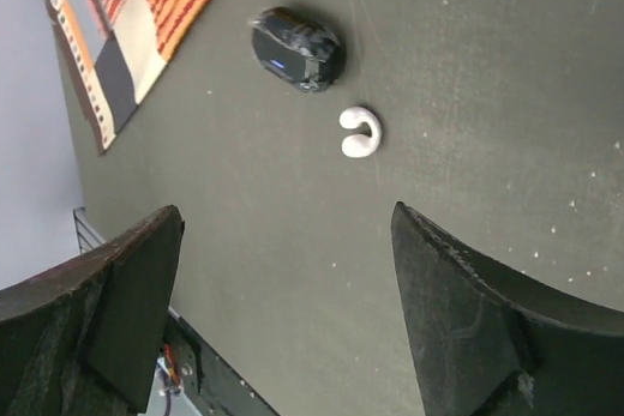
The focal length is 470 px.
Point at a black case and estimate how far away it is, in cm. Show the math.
Position in the image: (298, 50)
Endpoints: (278, 77), (312, 19)
Apparent size = sqrt((312 - 278)^2 + (77 - 19)^2) = 67 px
Physical size: about 3.8 cm
Distance = focal length * physical size / apparent size = 470 * 3.8 / 67 = 26.7 cm
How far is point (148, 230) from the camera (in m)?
0.114
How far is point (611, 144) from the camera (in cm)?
17.6
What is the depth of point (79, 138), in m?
0.679
